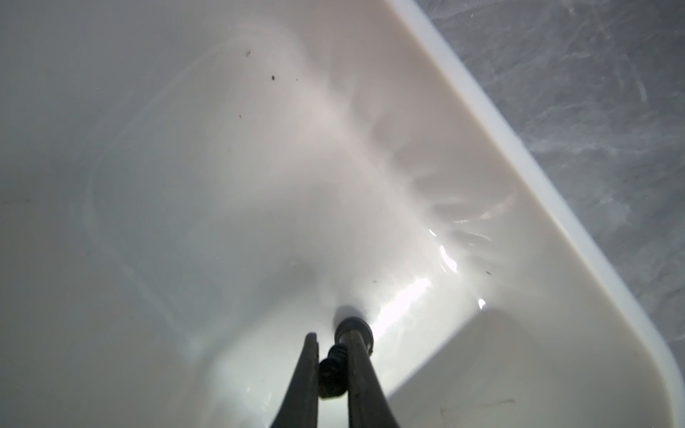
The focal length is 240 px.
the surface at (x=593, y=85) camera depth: 0.13 m.
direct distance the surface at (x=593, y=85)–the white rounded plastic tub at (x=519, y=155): 0.12 m.
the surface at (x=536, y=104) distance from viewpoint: 0.13 m.
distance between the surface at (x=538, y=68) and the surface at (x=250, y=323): 0.20 m.
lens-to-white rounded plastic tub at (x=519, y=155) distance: 0.06 m.
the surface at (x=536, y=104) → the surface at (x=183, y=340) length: 0.22 m.
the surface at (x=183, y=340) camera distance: 0.12 m.
